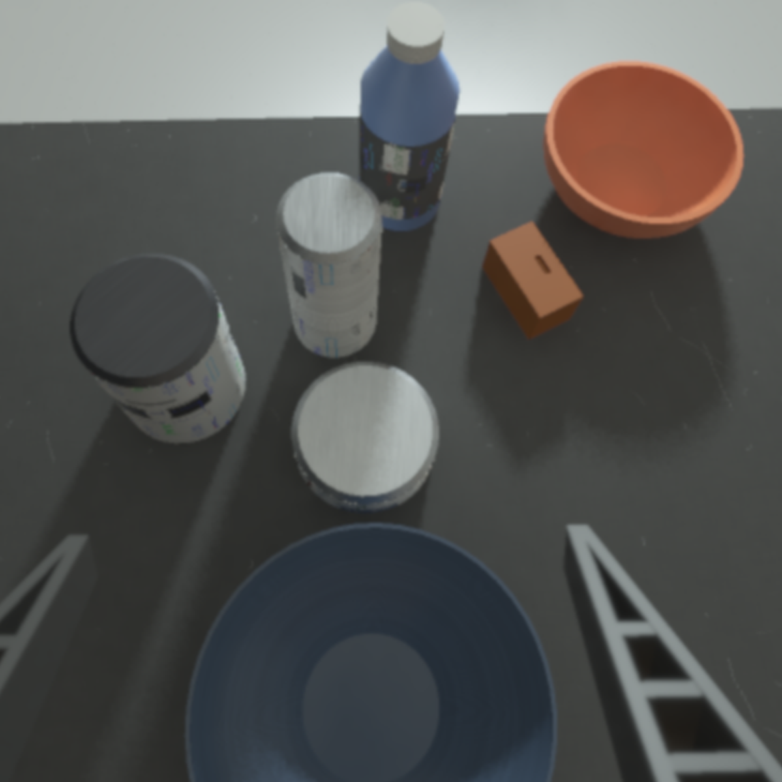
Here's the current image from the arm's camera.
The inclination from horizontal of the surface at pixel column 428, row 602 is 43°.
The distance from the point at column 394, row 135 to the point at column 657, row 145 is 23 centimeters.
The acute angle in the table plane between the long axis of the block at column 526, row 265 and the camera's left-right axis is 62°.
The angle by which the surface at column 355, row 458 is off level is 0°.
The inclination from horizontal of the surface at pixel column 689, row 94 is 83°.
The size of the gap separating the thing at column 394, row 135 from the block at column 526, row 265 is 5 centimeters.
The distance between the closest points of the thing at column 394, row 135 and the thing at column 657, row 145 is 7 centimeters.
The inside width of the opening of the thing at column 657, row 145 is 12 centimeters.
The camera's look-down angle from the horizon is 71°.
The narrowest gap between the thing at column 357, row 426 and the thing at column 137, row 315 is 4 centimeters.
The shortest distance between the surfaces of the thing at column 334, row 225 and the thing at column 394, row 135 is 5 centimeters.
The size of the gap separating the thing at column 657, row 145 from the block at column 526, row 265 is 3 centimeters.
